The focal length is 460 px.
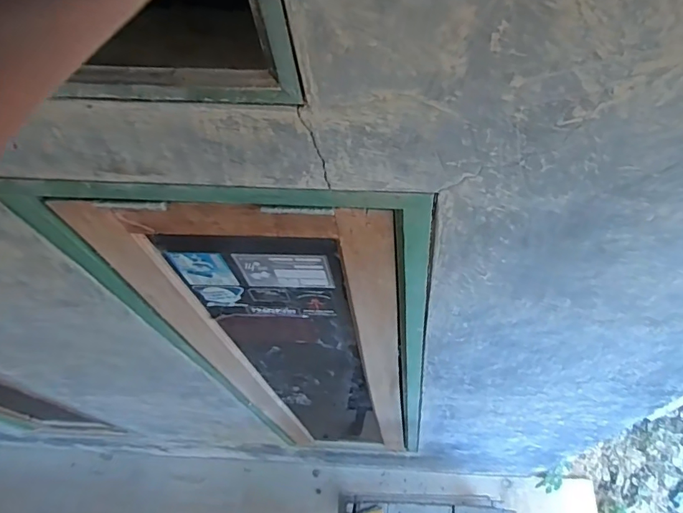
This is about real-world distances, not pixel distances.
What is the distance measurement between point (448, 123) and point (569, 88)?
0.325 feet

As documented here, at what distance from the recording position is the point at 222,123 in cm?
41.7

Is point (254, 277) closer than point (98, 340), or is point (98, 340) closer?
point (254, 277)

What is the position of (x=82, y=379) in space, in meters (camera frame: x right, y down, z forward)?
(-0.608, 0.287, 1.223)

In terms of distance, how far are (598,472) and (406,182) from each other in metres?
2.117

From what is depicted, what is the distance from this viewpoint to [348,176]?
1.489 ft

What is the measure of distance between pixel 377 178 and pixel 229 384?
2.819ft

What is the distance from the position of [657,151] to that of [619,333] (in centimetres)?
41.6

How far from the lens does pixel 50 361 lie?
44.29 inches

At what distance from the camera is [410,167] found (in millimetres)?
433

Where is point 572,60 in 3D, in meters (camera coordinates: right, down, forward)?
(0.169, -0.143, 0.313)

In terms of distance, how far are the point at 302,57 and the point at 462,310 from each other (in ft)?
1.495

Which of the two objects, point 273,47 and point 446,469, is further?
point 446,469

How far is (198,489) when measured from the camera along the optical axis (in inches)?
80.21

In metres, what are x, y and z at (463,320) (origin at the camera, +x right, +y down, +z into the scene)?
(0.192, 0.098, 0.711)

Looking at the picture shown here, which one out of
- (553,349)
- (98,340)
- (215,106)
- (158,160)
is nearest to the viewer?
(215,106)

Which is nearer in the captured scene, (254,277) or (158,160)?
(158,160)

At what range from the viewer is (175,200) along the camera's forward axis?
0.532 metres

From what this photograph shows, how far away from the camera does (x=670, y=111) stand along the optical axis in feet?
1.100

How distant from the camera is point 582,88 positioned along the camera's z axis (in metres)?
0.330

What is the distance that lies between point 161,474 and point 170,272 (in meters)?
1.698

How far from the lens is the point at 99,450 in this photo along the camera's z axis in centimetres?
204.8

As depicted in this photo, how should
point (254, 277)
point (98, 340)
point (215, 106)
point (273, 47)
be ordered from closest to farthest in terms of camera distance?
point (273, 47) < point (215, 106) < point (254, 277) < point (98, 340)
